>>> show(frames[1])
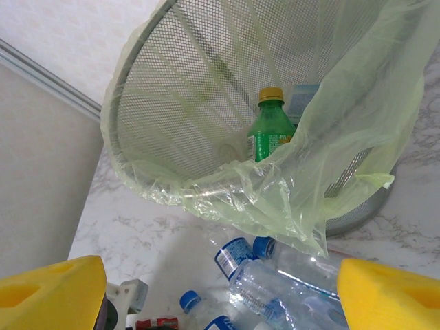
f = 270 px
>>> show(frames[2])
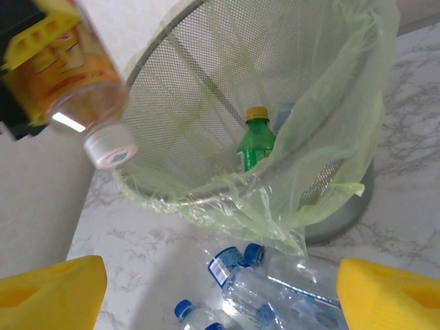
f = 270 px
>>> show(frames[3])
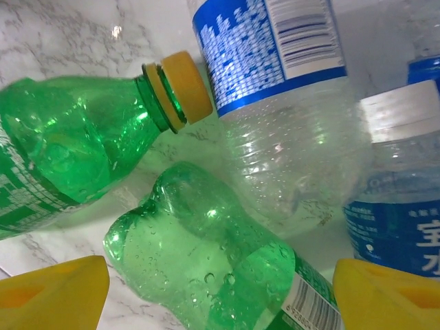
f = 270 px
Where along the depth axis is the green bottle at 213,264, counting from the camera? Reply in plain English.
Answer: I'd estimate 0.110 m.
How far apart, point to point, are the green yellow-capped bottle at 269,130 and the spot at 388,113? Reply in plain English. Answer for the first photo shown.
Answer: My estimate is 0.181 m.
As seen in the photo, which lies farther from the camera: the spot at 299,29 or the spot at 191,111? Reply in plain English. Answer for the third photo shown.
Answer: Probably the spot at 191,111.
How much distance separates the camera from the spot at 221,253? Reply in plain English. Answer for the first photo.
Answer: Roughly 0.393 m.
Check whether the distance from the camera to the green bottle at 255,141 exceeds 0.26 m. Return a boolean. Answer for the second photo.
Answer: true
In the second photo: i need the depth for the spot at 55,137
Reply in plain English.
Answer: About 0.812 m.
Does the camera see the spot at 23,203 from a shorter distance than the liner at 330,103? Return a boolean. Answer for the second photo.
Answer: false
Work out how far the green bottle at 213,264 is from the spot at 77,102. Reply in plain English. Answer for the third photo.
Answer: Around 0.081 m, point to point.
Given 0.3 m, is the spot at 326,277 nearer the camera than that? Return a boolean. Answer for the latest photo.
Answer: true
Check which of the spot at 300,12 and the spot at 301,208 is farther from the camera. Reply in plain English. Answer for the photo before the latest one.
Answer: Looks like the spot at 300,12.
